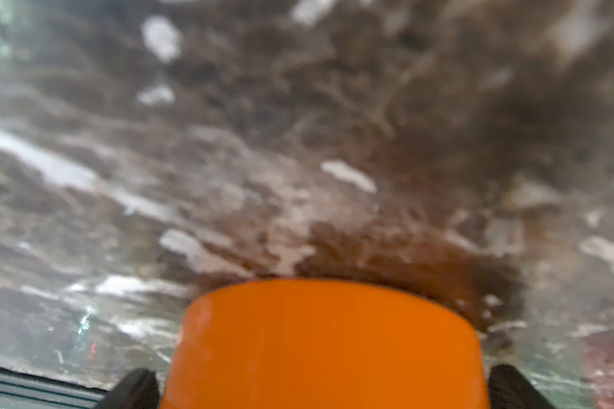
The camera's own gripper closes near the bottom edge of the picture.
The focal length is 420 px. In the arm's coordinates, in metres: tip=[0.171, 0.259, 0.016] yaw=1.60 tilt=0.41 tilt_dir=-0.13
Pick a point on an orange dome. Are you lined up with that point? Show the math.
Orange dome: pixel (320, 395)
Going straight down, the gripper lands at: (326, 365)
Error right in the picture ≈ 0.000 m
Error up in the picture ≈ 0.038 m (as if seen from straight overhead; perspective puts the point's pixel below the landing spot)
Picture right, in the arm's axes = (cos(yaw), sin(yaw)) = (cos(1.60), sin(1.60)) = (-0.029, 1.000)
Picture up, in the arm's axes = (-sin(yaw), cos(yaw)) = (-1.000, -0.029)
Move = error right * picture right + error up * picture up = 0.000 * (-0.029, 1.000) + 0.038 * (-1.000, -0.029) = (-0.038, -0.001) m
Goal = tip + move = (0.171, 0.259) + (-0.038, -0.001) = (0.133, 0.258) m
Distance to move = sqrt((-0.038)^2 + (-0.001)^2) = 0.038 m
Lined up (within 0.02 m)? 0.038 >= 0.02, so no
